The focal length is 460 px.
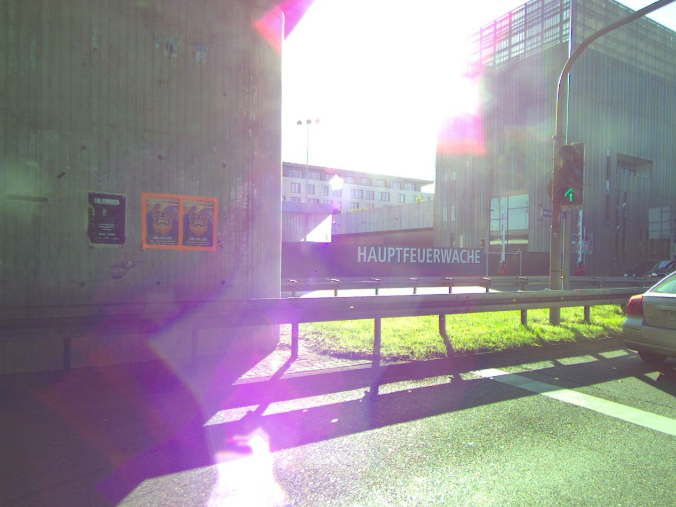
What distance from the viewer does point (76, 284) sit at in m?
5.10

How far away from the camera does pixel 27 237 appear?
4.85 metres

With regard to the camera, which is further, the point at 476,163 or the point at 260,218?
the point at 476,163

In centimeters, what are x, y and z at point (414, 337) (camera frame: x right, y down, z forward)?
(111, 119, 685)

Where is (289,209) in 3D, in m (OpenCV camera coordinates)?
(-3.14, -2.71, 29.34)

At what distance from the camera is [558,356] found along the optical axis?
690 centimetres

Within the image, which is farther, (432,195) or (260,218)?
(432,195)

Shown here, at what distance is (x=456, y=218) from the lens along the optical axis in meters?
56.4

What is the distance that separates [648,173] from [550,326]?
55.6 m

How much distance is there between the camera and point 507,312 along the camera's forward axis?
9485mm

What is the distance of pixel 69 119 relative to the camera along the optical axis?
5081 mm

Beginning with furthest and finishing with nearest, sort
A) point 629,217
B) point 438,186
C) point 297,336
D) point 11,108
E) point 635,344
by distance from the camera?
point 438,186 → point 629,217 → point 297,336 → point 635,344 → point 11,108

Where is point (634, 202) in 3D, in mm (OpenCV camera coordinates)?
(32084, -5268, 51810)

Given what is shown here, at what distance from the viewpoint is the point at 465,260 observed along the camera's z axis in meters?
37.8

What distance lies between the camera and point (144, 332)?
5.52 metres

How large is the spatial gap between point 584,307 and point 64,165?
9.45 metres

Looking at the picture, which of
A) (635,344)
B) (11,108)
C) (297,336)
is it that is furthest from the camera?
(297,336)

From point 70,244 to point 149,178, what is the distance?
1.15 m

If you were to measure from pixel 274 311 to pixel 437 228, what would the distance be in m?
55.2

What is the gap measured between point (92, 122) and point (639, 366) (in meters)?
7.56

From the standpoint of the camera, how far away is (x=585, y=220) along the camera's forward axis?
1850 inches

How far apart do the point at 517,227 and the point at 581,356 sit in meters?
51.8
